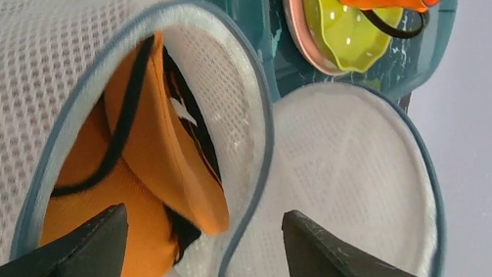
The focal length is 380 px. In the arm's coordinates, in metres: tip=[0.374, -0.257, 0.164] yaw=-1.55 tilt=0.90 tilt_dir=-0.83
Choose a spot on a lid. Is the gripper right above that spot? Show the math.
Lid: pixel (337, 172)
Spot straight below the gripper: (129, 177)
Gap right in the picture ~ 0.069 m
Gap up in the picture ~ 0.006 m
Picture right, in the arm's axes = (cos(yaw), sin(yaw)) = (cos(-1.55), sin(-1.55)) = (0.021, -1.000)
Picture up, in the arm's axes = (-sin(yaw), cos(yaw)) = (1.000, 0.021)
Move = gap right * picture right + gap up * picture up = 0.069 * (0.021, -1.000) + 0.006 * (1.000, 0.021) = (0.007, -0.069) m
Goal = tip + move = (0.374, -0.257) + (0.007, -0.069) = (0.381, -0.326) m
Distance to move = sqrt(0.007**2 + (-0.069)**2) = 0.069 m
Lined up (within 0.02 m)? 0.069 >= 0.02, so no
